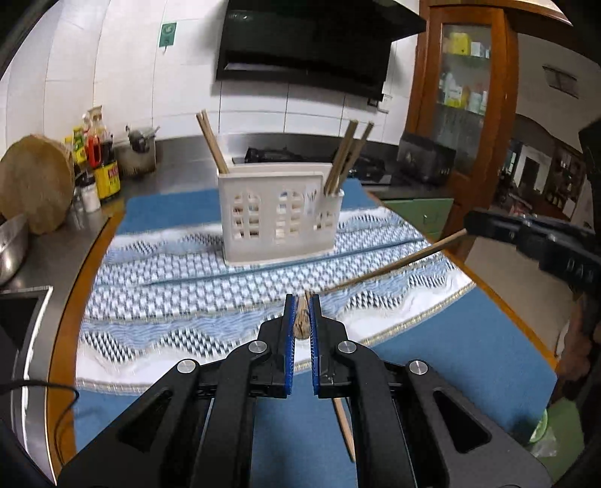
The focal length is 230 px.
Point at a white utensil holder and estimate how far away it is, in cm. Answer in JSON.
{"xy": [278, 216], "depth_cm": 33.1}
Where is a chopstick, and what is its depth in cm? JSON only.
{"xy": [345, 144], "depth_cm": 26.7}
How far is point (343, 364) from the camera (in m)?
0.073
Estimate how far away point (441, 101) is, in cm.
106.8
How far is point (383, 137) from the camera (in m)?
1.323
